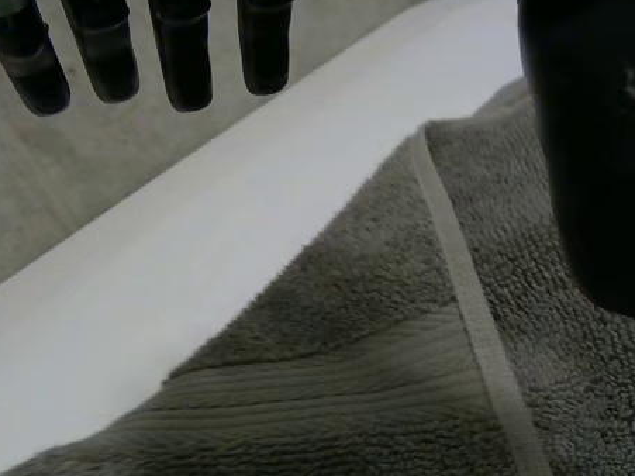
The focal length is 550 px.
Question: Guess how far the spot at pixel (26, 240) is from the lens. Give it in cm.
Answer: Around 59.2 cm.

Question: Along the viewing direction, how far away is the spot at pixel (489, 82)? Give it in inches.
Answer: Around 18.4 in.

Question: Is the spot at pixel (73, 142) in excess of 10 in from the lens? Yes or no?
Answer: Yes.

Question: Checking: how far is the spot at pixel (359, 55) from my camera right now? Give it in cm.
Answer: Around 77.8 cm.

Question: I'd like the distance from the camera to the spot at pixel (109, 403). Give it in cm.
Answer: Around 28.3 cm.

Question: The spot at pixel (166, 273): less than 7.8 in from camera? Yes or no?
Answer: No.

